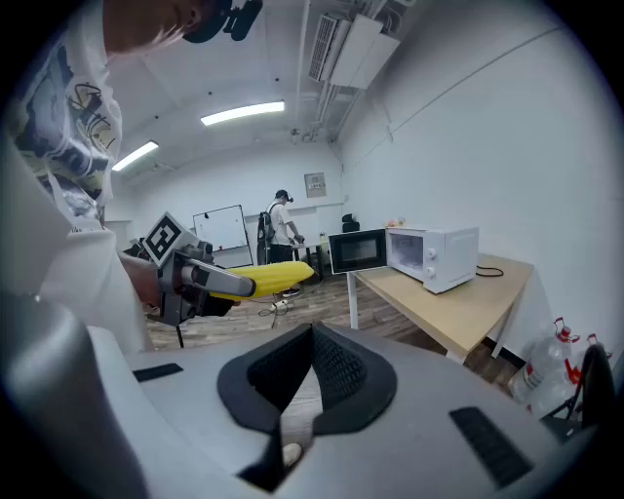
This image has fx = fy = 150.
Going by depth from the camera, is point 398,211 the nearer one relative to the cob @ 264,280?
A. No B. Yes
A. No

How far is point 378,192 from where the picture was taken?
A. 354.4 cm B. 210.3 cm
B. 210.3 cm

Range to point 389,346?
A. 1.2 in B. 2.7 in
B. 2.7 in

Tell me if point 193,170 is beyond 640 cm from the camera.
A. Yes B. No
B. No

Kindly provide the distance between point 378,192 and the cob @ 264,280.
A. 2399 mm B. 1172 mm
A. 2399 mm

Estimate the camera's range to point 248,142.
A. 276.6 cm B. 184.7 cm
A. 276.6 cm

